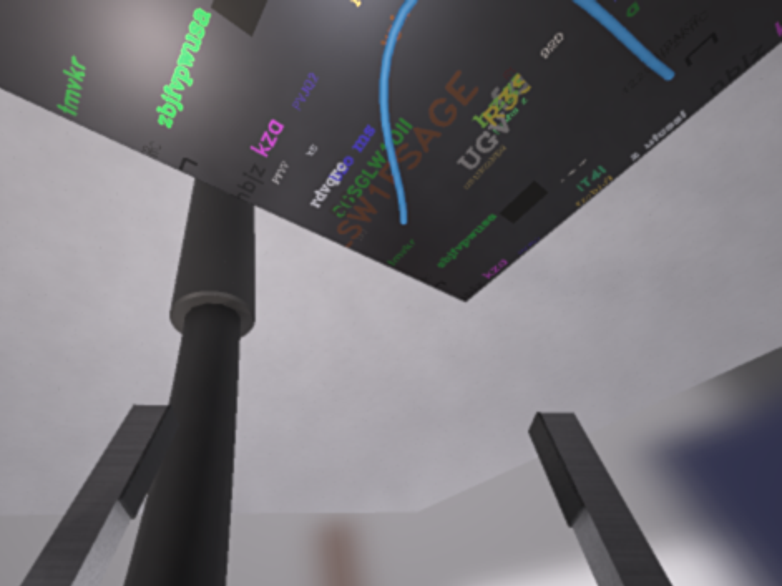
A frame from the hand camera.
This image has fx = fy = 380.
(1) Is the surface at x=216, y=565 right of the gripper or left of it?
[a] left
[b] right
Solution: [a]
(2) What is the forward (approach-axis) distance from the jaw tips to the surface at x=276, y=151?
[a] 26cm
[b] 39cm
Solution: [a]
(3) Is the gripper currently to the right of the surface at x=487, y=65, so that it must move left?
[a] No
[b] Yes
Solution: [a]
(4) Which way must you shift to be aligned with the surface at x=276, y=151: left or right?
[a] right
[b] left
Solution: [b]
